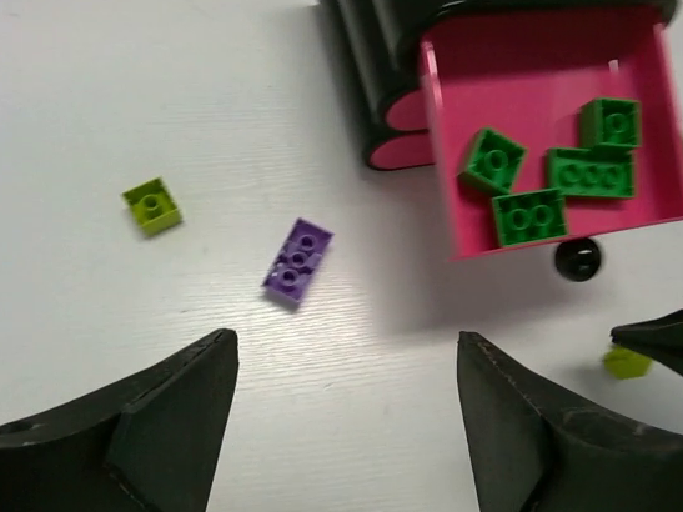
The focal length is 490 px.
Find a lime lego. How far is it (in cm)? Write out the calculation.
Pixel: (154, 205)
Edges: (141, 185), (164, 231)
Size in pixels = sqrt((164 - 141)^2 + (231 - 185)^2) = 51 px
Physical size ≈ 3.8 cm
Depth = focal length * physical size / size in pixels = 490 * 3.8 / 51 = 36.5 cm
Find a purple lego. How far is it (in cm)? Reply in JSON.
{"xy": [299, 260], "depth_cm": 39.0}
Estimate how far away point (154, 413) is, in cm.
9.2
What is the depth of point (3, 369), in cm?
34.2
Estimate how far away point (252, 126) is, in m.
0.430
